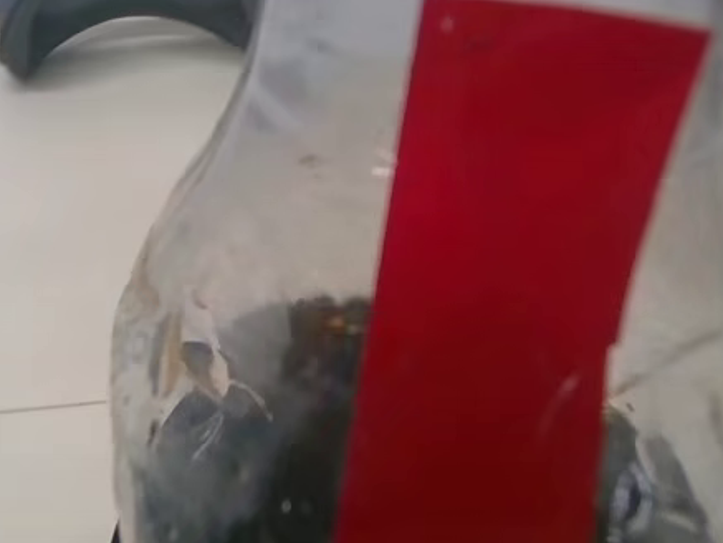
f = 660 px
Tell me the distance from the camera to the spot at pixel column 339, row 431. Answer in cm. Reply in plain English. -> It's roughly 9.8 cm from the lens.
Between the spot at pixel column 30, row 12 and the spot at pixel column 573, row 523, how far is it? Answer in cm. Reply in plain English. -> It's about 39.9 cm.
Between the spot at pixel column 300, row 321 and the spot at pixel column 30, row 12, what's closest to the camera? Reply in plain English. -> The spot at pixel column 300, row 321 is the nearer one.
Are the camera and the spot at pixel column 573, row 523 separated by more than 6 cm? Yes or no? -> yes
Along the viewing direction, how far away is the spot at pixel column 424, row 406? Answer in cm. Reply in plain English. -> The camera is 11.7 cm from the spot at pixel column 424, row 406.
What depth would a depth sensor at the camera report for the spot at pixel column 151, row 40? Answer in cm. Reply in plain English. -> About 43.8 cm from the camera.
Depth estimate for the spot at pixel column 356, row 510, please. Answer in cm. Reply in plain English. -> Approximately 8.9 cm.
